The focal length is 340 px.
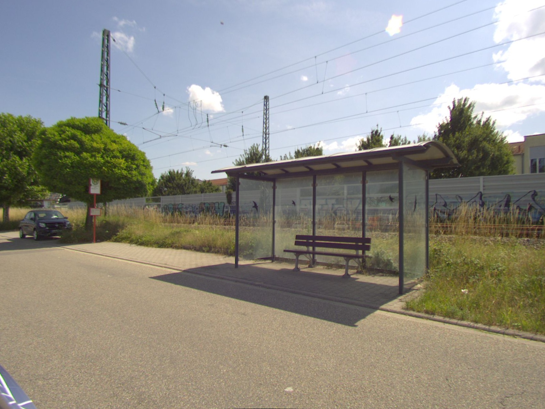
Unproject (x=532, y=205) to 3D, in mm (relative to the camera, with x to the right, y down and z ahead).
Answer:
(15498, 67, 20501)

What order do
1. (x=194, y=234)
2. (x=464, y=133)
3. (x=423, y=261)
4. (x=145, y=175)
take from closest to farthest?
(x=423, y=261)
(x=194, y=234)
(x=145, y=175)
(x=464, y=133)

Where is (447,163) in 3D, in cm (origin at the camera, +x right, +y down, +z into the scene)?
(357, -81, 697)

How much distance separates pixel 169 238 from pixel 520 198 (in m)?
20.7

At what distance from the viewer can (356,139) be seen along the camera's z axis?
103ft

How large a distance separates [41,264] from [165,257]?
3414 mm

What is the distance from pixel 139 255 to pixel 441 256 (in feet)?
28.9

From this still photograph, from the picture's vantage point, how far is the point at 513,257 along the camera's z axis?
6.24 meters

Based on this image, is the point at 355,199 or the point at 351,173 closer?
the point at 351,173

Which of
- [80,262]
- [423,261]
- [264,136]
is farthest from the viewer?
[264,136]

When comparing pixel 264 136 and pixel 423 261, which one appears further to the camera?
pixel 264 136

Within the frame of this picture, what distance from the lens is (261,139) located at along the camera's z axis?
33.9 m

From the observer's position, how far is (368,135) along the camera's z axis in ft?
103

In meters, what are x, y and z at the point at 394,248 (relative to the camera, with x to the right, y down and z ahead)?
(2.79, 0.98, 7.85)

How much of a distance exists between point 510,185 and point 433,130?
7.70 metres

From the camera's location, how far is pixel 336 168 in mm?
8121

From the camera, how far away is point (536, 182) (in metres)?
20.4

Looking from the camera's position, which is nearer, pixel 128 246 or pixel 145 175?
pixel 128 246

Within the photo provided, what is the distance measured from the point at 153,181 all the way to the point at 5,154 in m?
16.1

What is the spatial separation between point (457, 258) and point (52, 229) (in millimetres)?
18268

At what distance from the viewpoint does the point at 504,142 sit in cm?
2485

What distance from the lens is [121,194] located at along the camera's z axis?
16468mm

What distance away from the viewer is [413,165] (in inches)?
285
